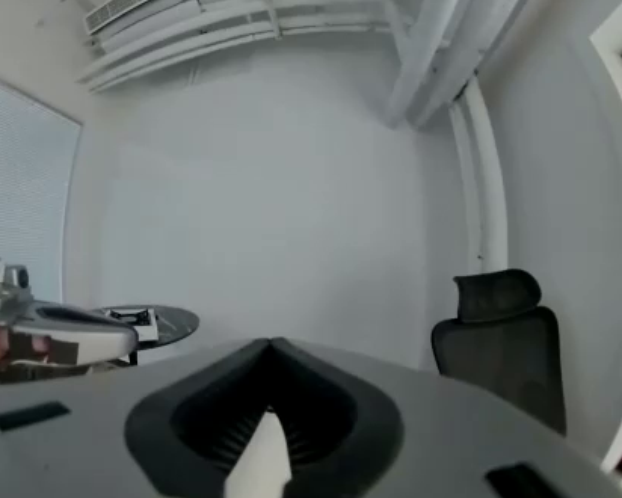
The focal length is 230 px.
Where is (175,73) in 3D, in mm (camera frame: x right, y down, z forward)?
(-1275, -1739, 1592)

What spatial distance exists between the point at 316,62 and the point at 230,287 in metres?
1.94

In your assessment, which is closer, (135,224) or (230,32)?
(230,32)

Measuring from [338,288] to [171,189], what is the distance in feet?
4.95

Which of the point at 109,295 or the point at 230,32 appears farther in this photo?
the point at 109,295

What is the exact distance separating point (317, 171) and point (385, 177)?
1.554 feet

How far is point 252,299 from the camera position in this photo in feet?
5.09

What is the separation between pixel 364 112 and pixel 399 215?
2.621ft

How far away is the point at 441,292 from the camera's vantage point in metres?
1.51

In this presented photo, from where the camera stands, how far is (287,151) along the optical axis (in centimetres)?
154.9

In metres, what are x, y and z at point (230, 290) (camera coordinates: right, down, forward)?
(-0.569, 0.307, 1.557)

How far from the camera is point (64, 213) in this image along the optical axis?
131.1 cm

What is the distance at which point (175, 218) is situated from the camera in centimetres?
157.4

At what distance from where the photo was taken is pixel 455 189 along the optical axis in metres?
1.51

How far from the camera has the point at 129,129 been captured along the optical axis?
5.253 ft

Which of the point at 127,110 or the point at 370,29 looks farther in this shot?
the point at 127,110

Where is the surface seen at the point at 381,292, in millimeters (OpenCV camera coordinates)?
(469, 287, 1529)

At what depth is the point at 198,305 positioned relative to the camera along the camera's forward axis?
1.57 m

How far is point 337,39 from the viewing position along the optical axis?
1.54 metres

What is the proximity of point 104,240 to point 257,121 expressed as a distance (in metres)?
1.79

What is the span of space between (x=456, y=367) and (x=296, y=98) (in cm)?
185.8
